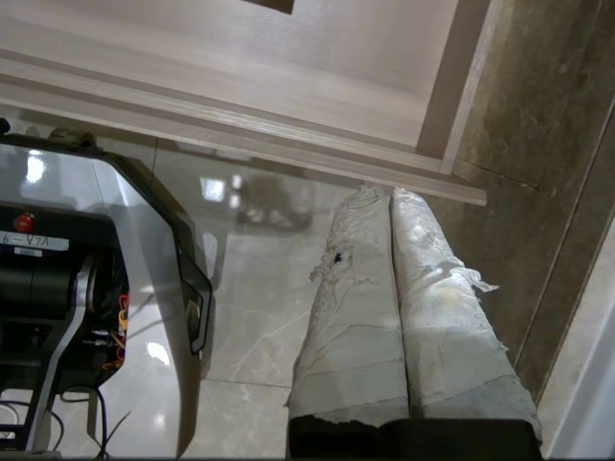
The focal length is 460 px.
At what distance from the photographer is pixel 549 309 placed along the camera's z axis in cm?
51.9

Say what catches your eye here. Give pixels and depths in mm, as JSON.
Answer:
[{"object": "floor tiles", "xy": [247, 340], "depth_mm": 1145}]

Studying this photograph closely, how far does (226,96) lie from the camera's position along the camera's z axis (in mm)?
663

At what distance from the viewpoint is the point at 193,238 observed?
1001mm

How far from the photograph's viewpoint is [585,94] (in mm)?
524

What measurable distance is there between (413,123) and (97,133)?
23.28 inches

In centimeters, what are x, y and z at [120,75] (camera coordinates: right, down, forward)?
(-25.4, -21.3, 64.2)

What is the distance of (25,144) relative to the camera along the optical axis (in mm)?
693

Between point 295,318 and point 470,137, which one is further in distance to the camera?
point 295,318

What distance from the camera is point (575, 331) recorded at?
48.6 cm

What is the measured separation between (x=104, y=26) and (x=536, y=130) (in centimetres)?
59.7

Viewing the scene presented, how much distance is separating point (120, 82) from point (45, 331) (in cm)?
47.6

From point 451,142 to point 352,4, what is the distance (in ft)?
0.79

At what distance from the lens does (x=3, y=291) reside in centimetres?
78.9

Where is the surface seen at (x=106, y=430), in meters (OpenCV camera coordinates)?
(-0.383, 0.383, 0.901)

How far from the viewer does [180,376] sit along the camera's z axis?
33.80 inches

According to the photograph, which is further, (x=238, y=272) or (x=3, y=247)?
(x=238, y=272)
